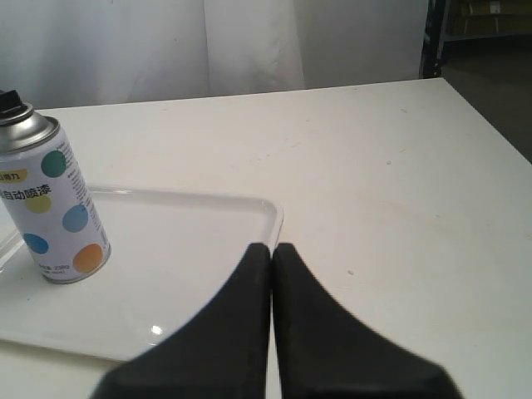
After going 360 millimetres forward, am I still short of the can? Yes or no?
=> No
If I wanted my jaws lined up with the can, how far would I slide sideways? Answer in mm.
=> left 164
How far to the left or right of where the gripper is pointing is the tray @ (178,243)? Answer in mm.
=> left 82
Would the gripper still be short of the tray after advancing 100 millimetres in the direction it points? Yes or no?
=> Yes
